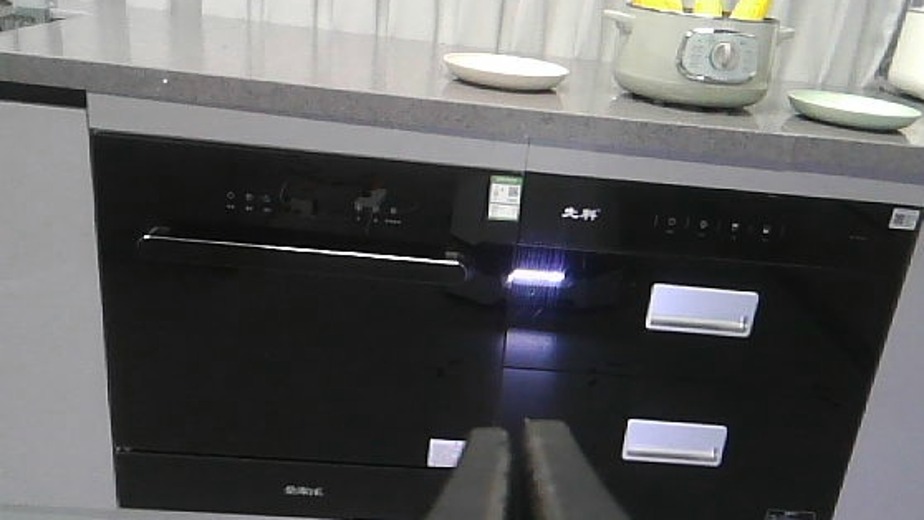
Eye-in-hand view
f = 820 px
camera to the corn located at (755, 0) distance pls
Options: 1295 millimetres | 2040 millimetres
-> 1295 millimetres
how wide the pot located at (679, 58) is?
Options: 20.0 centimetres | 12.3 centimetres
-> 12.3 centimetres
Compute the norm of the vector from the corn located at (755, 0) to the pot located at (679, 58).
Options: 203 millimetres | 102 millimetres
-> 203 millimetres
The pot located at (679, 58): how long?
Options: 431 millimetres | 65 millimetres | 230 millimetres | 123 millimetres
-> 230 millimetres
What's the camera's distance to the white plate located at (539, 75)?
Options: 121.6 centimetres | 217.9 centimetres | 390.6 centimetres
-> 121.6 centimetres
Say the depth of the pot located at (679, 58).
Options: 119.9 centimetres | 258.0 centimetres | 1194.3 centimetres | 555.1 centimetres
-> 119.9 centimetres
